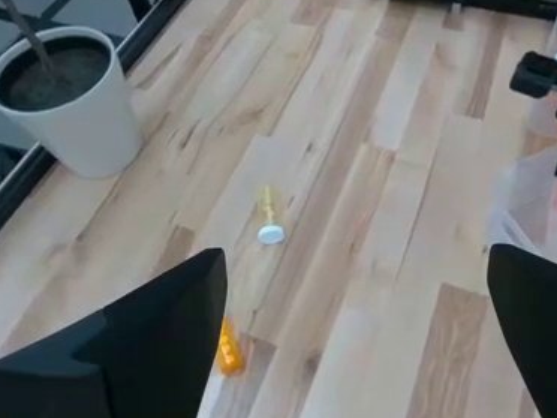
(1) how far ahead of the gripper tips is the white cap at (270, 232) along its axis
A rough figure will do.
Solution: Roughly 15 in.
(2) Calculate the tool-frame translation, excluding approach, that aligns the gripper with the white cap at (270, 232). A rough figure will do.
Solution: It's 2 in left and 7 in down.
